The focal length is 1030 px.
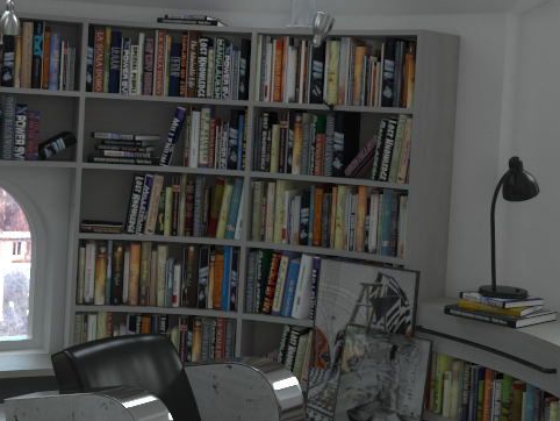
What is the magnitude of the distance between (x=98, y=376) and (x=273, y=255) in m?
1.96

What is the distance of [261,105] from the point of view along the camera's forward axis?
18.1 ft

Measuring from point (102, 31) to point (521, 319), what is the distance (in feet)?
8.64

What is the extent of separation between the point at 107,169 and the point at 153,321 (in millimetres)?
904

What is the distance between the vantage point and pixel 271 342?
19.4ft

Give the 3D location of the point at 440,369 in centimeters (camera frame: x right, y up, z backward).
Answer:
(79, -78, -510)

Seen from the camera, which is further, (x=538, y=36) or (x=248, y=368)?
(x=538, y=36)

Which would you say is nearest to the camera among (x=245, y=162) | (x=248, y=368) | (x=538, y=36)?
(x=248, y=368)

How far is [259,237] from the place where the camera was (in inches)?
222

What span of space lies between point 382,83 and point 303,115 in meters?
0.50

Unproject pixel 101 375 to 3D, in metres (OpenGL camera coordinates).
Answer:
(-0.64, -0.59, -3.76)

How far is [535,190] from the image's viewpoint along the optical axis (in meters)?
4.86

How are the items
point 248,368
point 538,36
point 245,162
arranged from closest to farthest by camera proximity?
point 248,368, point 538,36, point 245,162

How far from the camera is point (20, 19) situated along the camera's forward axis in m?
5.44

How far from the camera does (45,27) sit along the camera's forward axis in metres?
5.42

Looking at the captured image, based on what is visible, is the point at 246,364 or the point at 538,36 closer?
the point at 246,364

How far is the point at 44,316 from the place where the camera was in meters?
5.99

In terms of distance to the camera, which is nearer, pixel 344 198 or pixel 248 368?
pixel 248 368

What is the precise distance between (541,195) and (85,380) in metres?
2.57

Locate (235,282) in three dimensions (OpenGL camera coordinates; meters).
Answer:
(-0.24, -0.39, -5.67)

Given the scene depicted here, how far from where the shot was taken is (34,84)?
5413mm

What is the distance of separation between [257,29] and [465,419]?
226cm

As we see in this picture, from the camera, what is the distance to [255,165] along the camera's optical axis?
5.60m
